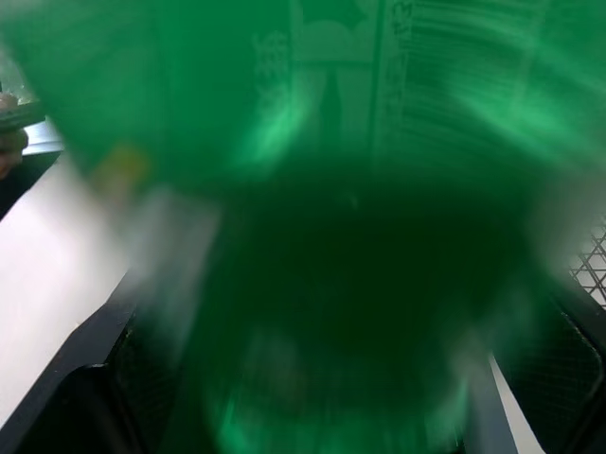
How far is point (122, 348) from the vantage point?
61 mm

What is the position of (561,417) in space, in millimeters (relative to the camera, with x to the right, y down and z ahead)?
(45, 33, 63)

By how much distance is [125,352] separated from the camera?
0.201ft

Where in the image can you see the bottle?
(380,143)

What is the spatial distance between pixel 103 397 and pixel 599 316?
0.081 meters

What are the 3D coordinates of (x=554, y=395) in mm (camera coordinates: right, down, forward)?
(45, 30, 66)

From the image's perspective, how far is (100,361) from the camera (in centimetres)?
5.7

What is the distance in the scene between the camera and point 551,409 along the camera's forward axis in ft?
0.213

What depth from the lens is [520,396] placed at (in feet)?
0.215

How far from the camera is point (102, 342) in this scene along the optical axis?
60 mm

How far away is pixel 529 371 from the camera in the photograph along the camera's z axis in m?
0.064

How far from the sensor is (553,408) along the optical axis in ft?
0.213
